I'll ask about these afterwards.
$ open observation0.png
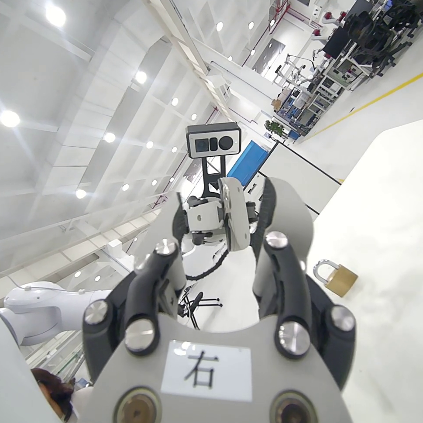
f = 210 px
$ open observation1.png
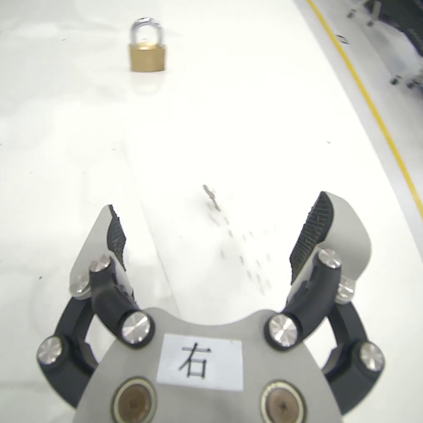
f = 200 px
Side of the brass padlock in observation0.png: right.
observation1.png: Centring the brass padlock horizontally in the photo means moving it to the right.
